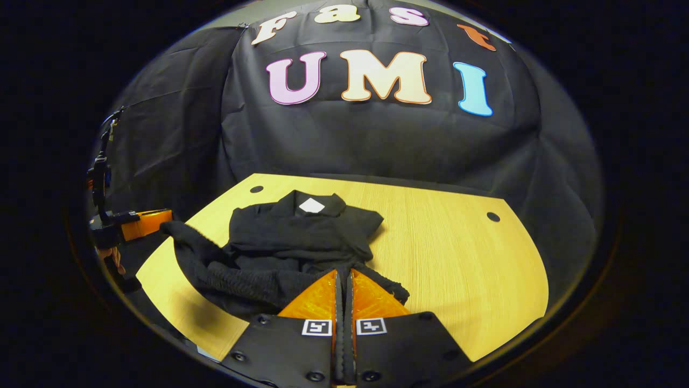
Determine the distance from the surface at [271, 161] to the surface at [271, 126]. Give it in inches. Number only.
7.9
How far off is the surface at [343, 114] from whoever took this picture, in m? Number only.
0.603
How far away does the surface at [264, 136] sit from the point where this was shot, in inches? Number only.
28.8
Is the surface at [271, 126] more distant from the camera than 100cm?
No.
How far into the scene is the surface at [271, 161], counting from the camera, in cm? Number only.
80.3
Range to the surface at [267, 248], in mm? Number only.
297
